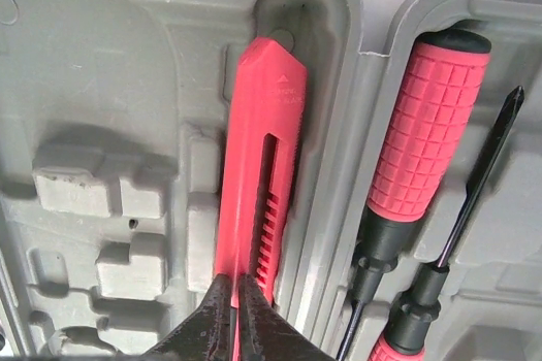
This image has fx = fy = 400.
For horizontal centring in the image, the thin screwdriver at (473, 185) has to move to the left.
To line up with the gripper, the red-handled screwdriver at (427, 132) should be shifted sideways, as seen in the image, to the left.
